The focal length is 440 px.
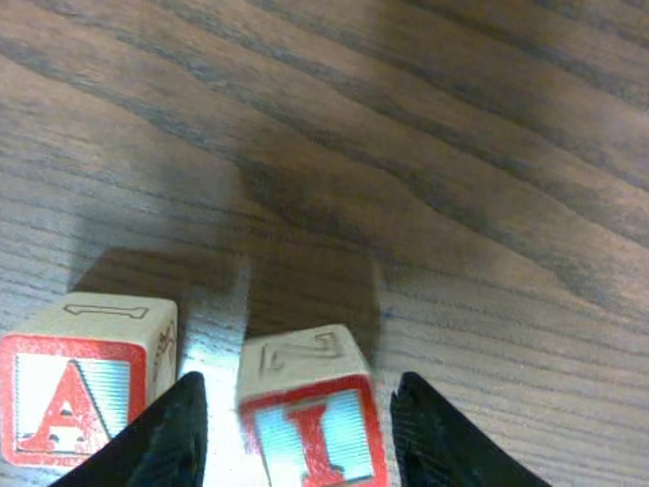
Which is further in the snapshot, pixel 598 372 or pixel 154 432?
pixel 598 372

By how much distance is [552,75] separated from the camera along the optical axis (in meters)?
0.115

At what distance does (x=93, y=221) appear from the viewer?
0.352 ft

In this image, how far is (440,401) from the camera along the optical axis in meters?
0.080

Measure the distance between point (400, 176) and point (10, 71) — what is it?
0.323 ft

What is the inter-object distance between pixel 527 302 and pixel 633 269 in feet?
0.103

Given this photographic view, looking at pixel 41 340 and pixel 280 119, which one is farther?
pixel 280 119

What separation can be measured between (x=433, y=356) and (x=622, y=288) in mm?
57

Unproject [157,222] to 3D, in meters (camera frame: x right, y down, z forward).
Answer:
(-0.043, -0.005, 0.109)

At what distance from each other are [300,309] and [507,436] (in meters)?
0.073

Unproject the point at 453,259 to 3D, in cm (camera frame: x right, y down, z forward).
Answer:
(3.4, 0.4, 12.1)

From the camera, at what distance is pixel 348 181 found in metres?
0.113

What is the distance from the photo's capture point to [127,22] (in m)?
0.100

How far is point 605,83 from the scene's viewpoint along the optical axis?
117 mm

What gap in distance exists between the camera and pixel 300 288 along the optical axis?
11.7cm

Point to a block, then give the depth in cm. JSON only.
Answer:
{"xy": [83, 397], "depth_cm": 8.3}

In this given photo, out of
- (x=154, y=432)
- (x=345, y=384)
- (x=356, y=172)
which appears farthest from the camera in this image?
(x=356, y=172)

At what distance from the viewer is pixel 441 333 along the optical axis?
124 millimetres
